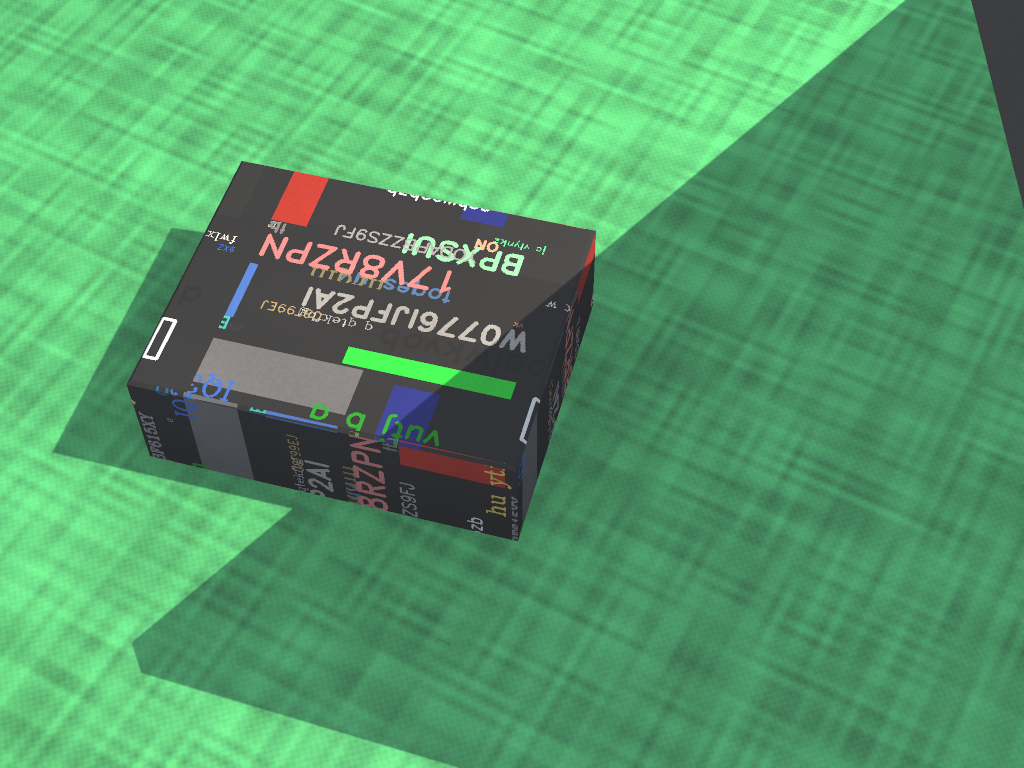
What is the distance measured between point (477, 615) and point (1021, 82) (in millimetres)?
174

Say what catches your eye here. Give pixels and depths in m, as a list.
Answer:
- box (369,348): 0.344 m

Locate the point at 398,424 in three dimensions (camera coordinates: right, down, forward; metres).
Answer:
(-0.023, 0.008, 0.333)

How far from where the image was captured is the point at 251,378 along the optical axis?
1.115ft

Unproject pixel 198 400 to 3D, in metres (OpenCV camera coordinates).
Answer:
(-0.064, 0.003, 0.338)

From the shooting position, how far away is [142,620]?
1.109 ft

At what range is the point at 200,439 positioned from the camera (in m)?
0.350

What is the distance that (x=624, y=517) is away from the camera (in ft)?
1.154

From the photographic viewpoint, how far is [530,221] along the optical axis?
1.197ft

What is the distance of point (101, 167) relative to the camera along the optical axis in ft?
1.360

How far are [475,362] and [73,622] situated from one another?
0.319ft

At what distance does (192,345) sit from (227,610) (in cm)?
5.5

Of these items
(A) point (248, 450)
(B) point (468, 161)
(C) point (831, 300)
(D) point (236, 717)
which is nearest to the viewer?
(D) point (236, 717)

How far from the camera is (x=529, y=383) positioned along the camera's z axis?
1.110 ft

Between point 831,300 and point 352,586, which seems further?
point 831,300

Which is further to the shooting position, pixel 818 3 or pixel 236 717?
pixel 818 3

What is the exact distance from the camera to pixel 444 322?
348 mm

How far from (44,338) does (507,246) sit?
0.362 ft
